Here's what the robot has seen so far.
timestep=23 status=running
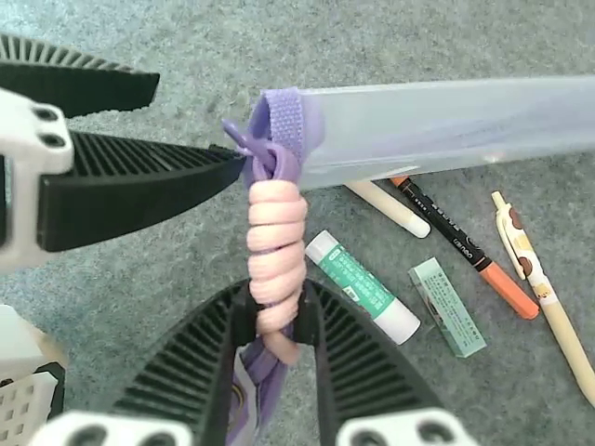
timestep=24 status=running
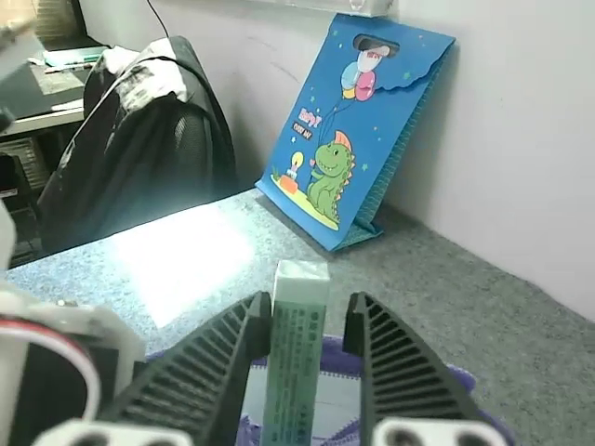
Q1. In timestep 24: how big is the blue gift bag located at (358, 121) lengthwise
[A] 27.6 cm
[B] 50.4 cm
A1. A

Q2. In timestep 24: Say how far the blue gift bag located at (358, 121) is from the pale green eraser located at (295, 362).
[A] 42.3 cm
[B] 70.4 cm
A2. A

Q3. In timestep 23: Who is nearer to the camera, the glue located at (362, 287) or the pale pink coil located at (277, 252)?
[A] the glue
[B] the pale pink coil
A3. B

